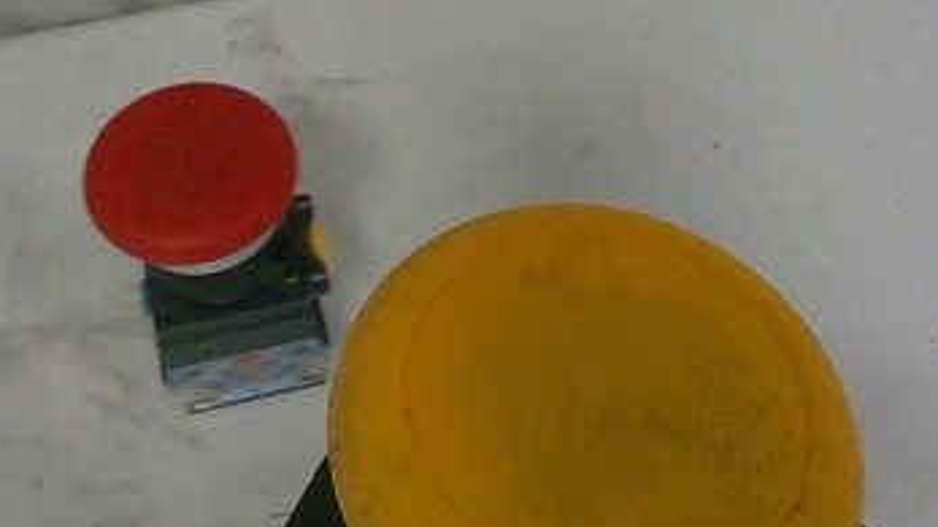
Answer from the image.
* **required jaw opening for the red-capped button located at (x=190, y=168):** 4 centimeters.
* **range the red-capped button located at (x=190, y=168) to the yellow button located at (x=593, y=447):** 13 centimeters.
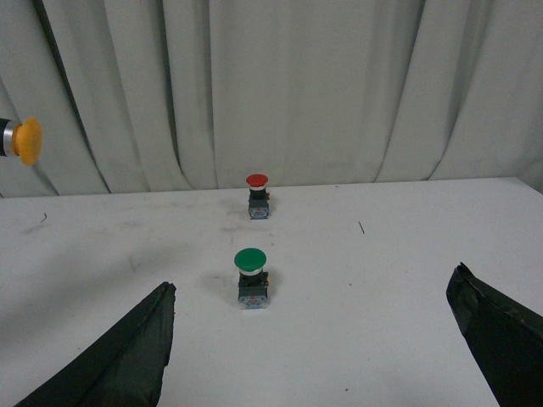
* **range the round yellow cap located at (x=27, y=135) to the red-capped button located at (x=257, y=180):** 35 centimeters.
